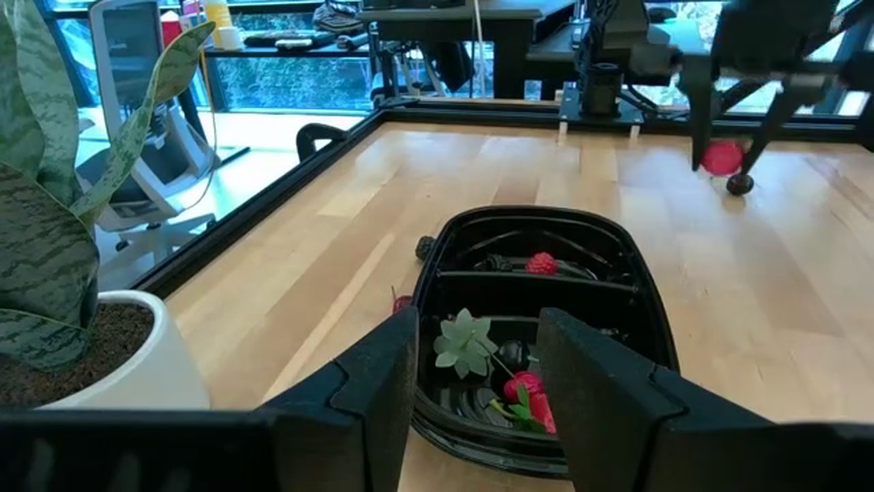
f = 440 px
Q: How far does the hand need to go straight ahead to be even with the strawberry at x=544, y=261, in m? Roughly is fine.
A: 0.23 m along the approach axis.
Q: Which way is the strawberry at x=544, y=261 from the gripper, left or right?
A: For the strawberry at x=544, y=261, it's right.
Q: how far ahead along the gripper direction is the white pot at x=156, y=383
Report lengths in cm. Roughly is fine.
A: Around 9 cm forward.
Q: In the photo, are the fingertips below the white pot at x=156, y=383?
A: No.
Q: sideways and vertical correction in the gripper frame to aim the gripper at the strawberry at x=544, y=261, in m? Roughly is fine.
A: You'd move 0.07 m right and 0.07 m down.
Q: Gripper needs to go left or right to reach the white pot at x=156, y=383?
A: Pretty sure it's left.
